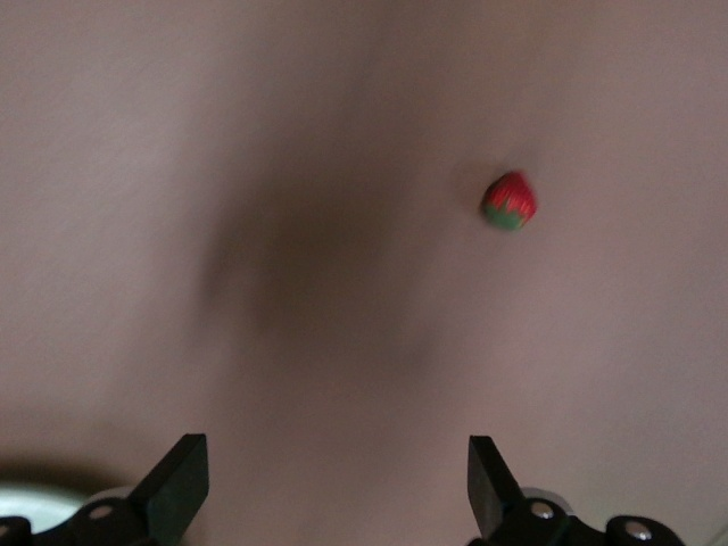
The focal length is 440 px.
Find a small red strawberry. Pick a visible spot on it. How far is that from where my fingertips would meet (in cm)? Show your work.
Where the fingertips would meet: at (339, 444), depth ≈ 16.4 cm
Small red strawberry: at (509, 201), depth ≈ 27.3 cm
Ahead = object depth - fingertip depth = 27.3 - 16.4 = 10.9 cm
Right of the fingertips ≈ 9.8 cm
Down from the fingertips ≈ -10.9 cm
Distance = √(ahead² + right² + down²) = √(10.9² + 9.8² + (-10.9)²) = 18.3 cm
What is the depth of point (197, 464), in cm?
14.1
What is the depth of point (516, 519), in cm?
10.2
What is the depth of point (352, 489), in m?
0.305
